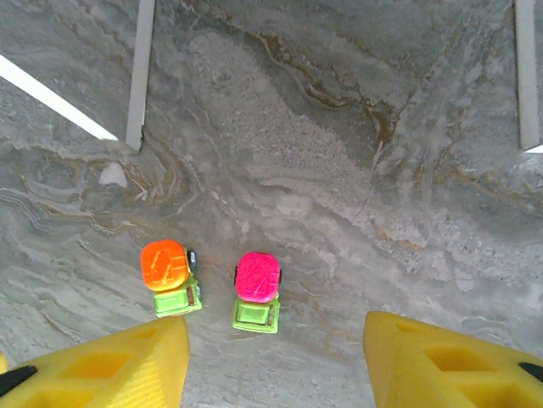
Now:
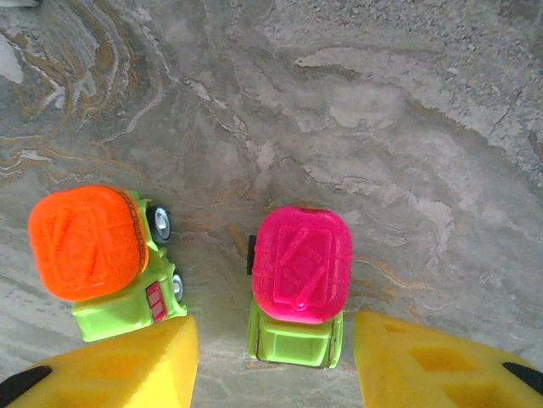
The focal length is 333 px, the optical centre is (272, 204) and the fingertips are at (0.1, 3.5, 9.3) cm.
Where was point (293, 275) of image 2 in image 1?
[252, 280]
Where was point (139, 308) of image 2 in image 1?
[183, 297]
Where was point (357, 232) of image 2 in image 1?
[289, 266]
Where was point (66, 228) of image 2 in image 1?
[157, 258]
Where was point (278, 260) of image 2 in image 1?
[246, 274]
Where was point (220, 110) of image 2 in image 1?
[224, 204]
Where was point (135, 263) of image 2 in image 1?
[184, 275]
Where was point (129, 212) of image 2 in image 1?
[182, 252]
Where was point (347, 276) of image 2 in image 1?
[276, 282]
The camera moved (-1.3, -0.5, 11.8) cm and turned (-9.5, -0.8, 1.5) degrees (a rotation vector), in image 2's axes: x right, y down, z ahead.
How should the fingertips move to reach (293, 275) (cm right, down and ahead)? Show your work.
Same point in image 1: (252, 280)
Lens distortion: small
Corrected for the turn = (252, 280) rotated by (9.5, 0.8, -1.5) degrees = (258, 224)
Shift in y = 224 − 275 = -51 px
Pixels from centre = 224 − 204 = 20 px
Depth = (focal length × move down − pixels from centre × move ahead) / shift = (333 × (-0.5) − 20 × 11.8) / (-51) = (-166.5 − 236) / (-51) = -402.5 / (-51) = 7.9 cm
Right of the camera = (x − centre x) × depth / focal length = (293 − 272) × 7.9 / 333 = 0.5 cm
Down from the camera = (y − centre y) × depth / focal length = (275 − 204) × 7.9 / 333 = 1.7 cm
Offset = (right, down, depth) − fingertips = (0.5, 1.7, 7.9) − (0.1, 3.5, 9.3) = (0.4, -1.8, -1.4) cm
Between the fingers? no
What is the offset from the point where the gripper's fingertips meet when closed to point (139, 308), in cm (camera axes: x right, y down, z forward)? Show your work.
Same point in image 1: (183, 297)
Lens distortion: small
Corrected for the turn = (183, 297) rotated by (9.5, 0.8, -1.5) degrees = (192, 242)
Shift in y = 242 − 308 = -66 px
Pixels from centre = 242 − 204 = 38 px
Depth = (focal length × move down − pixels from centre × move ahead) / shift = (333 × (-0.5) − 38 × 11.8) / (-66) = (-166.5 − 448.4) / (-66) = -614.9 / (-66) = 9.3 cm
Right of the camera = (x − centre x) × depth / focal length = (139 − 272) × 9.3 / 333 = -3.7 cm
Down from the camera = (y − centre y) × depth / focal length = (308 − 204) × 9.3 / 333 = 2.9 cm
Offset = (right, down, depth) − fingertips = (-3.7, 2.9, 9.3) − (0.1, 3.5, 9.3) = (-3.8, -0.6, 0.0) cm
Between the fingers? maybe
